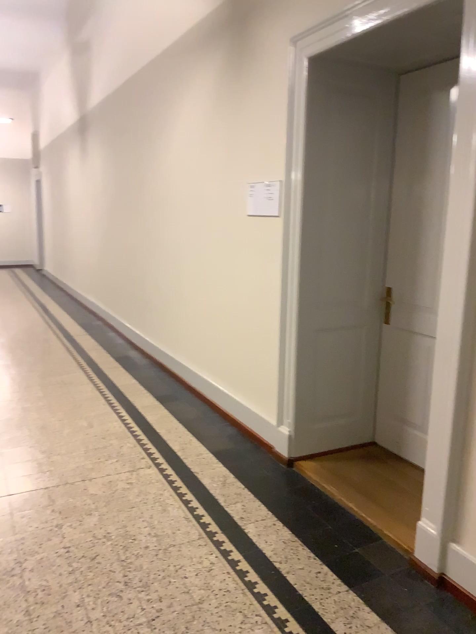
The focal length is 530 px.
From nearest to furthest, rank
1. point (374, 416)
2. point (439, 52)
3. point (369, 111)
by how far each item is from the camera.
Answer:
point (439, 52), point (369, 111), point (374, 416)

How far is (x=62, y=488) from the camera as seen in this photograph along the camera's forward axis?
9.62 ft

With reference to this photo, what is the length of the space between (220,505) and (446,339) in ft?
4.84

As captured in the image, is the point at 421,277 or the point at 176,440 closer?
the point at 421,277

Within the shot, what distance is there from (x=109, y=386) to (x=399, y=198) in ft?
9.56

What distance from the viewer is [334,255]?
3.17 metres

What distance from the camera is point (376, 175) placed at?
10.6ft

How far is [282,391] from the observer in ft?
10.5

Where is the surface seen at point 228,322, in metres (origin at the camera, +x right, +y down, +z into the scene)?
(-0.07, 0.09, 3.86)

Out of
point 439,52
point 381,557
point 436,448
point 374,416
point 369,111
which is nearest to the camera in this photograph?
point 436,448

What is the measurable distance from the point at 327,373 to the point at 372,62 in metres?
1.82

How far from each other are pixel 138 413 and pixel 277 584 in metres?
2.11

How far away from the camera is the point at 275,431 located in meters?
3.30

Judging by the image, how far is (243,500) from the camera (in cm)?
284

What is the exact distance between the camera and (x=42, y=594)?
6.95 ft

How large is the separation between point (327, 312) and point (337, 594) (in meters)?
1.58

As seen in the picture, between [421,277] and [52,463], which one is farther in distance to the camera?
[52,463]

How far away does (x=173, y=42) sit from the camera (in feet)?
15.6

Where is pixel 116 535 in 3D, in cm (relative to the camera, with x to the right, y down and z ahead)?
(-57, 107, 251)

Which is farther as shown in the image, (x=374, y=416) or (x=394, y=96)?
(x=374, y=416)

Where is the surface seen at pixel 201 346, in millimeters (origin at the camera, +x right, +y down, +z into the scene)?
(-297, 301, 4320)

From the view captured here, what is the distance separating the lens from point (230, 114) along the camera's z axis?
372 cm

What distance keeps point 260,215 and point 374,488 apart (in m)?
1.76
